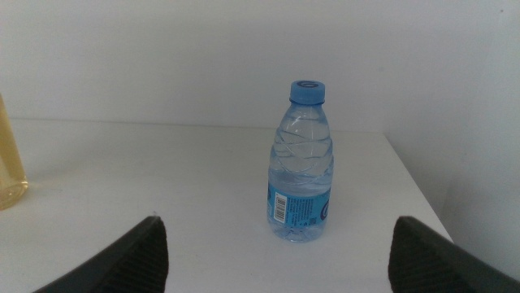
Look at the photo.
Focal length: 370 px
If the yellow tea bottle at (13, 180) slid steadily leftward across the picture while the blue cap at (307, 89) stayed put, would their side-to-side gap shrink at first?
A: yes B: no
B

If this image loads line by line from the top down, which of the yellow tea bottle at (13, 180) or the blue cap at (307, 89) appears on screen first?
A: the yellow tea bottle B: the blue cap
B

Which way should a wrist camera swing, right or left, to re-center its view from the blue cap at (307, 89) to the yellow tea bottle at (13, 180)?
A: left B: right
A

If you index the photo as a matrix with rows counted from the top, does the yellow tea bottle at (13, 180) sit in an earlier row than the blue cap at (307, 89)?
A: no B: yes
A

